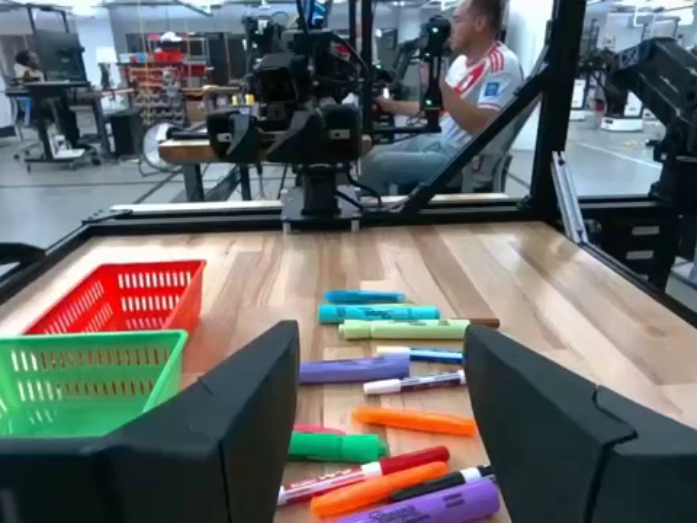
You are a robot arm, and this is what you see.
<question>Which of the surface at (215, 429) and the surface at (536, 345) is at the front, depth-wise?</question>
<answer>the surface at (215, 429)</answer>
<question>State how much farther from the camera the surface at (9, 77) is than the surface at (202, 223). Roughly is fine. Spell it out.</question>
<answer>three thousand seven hundred seventy-two millimetres</answer>
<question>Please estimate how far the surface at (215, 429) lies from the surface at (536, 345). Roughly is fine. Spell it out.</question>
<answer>four hundred twenty-four millimetres</answer>
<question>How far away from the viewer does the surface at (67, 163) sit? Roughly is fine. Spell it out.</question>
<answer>five thousand one hundred fifty-one millimetres</answer>
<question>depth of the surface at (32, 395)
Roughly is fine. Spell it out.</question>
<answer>three hundred fifty-seven millimetres</answer>
